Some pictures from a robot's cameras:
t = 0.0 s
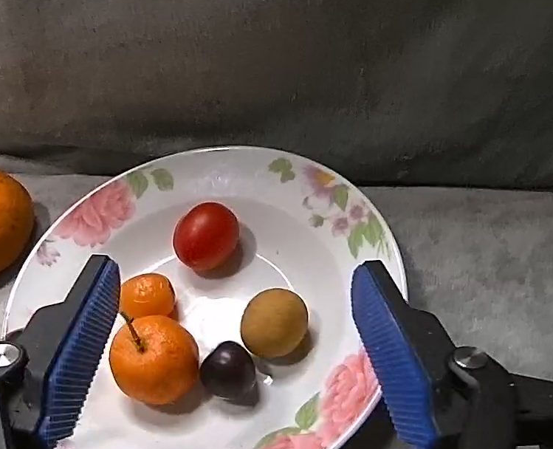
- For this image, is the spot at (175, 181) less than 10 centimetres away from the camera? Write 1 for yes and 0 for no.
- 0
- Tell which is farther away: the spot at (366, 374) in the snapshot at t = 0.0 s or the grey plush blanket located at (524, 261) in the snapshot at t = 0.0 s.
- the grey plush blanket located at (524, 261) in the snapshot at t = 0.0 s
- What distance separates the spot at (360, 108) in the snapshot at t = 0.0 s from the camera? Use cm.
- 21.7 centimetres
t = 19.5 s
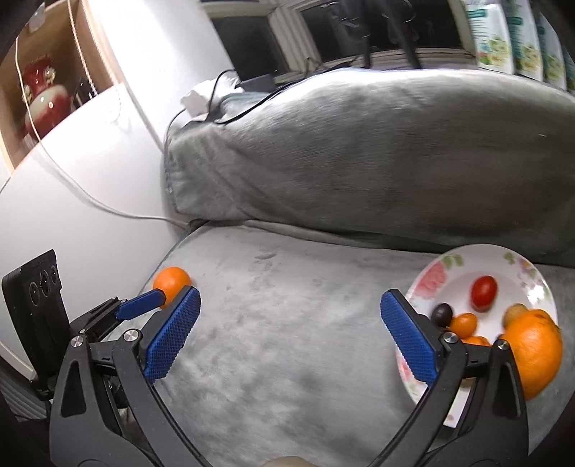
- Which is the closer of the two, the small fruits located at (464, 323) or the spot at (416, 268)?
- the small fruits located at (464, 323)
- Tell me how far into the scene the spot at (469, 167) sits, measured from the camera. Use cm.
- 13.4 centimetres
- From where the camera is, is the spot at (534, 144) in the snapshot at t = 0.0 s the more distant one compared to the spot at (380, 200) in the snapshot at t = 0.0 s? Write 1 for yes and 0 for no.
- 0
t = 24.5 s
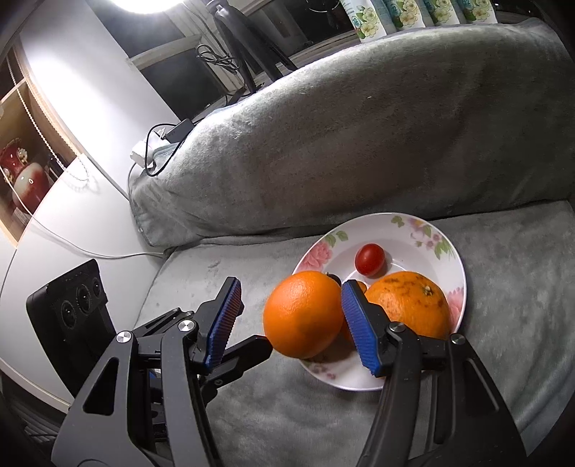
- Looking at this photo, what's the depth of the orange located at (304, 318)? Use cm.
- 14.8 centimetres
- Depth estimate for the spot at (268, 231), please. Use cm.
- 35.5 centimetres
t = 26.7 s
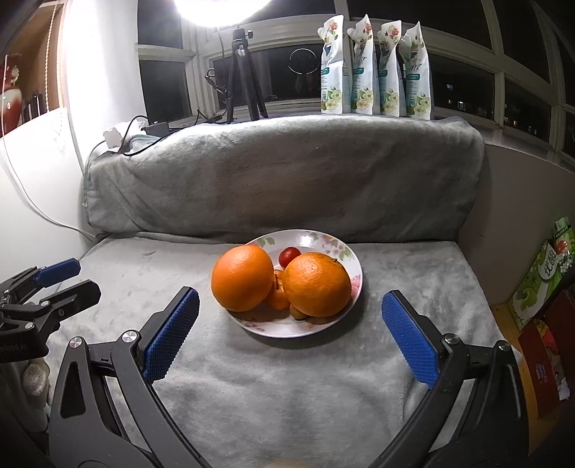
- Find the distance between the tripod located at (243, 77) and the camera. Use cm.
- 33.5 centimetres
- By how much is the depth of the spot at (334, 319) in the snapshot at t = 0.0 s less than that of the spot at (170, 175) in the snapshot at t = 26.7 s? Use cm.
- 13.6 centimetres
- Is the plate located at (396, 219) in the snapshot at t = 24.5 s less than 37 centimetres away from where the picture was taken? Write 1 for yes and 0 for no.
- 1
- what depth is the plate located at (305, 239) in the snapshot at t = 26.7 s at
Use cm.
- 33.2 centimetres
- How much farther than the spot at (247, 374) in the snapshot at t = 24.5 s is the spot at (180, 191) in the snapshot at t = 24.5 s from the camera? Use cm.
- 10.0 centimetres
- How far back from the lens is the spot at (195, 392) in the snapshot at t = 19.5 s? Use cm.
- 19.2 centimetres
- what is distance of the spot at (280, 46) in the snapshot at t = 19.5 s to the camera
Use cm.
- 71.4 centimetres
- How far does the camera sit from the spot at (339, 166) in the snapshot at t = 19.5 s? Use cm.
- 20.4 centimetres
